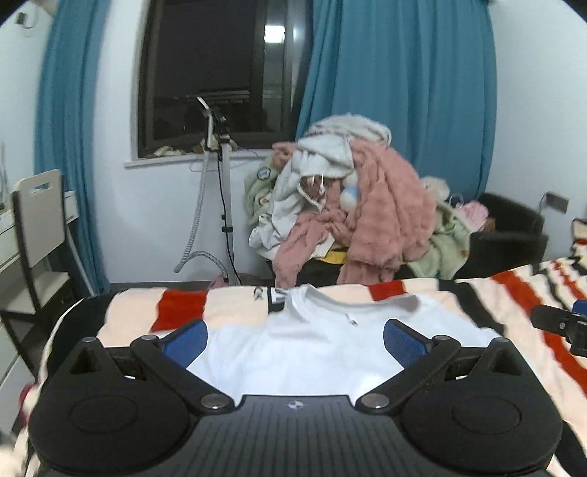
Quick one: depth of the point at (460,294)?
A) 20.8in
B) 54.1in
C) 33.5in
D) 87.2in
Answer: A
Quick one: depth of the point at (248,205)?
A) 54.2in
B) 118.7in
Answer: A
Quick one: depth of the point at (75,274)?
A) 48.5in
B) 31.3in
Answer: A
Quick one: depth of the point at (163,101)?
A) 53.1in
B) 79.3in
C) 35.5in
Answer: A
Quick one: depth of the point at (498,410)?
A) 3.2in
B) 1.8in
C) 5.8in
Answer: B
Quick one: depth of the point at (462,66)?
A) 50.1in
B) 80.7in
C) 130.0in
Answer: A
